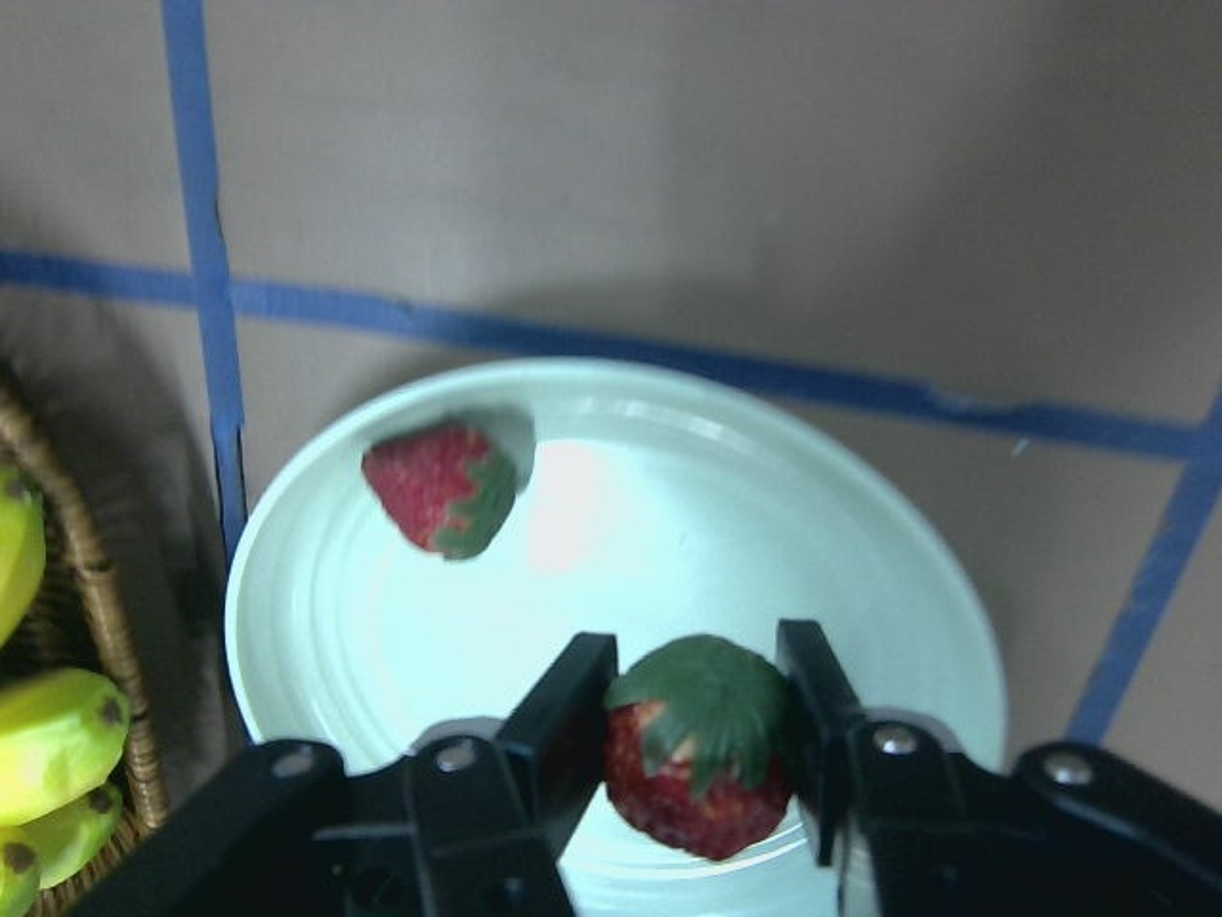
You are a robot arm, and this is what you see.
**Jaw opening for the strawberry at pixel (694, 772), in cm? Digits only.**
2.7

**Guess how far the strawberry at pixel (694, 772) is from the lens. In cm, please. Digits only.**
13.2

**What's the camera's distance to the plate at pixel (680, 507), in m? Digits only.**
0.216

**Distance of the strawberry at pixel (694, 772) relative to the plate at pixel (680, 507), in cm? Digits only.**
9.0

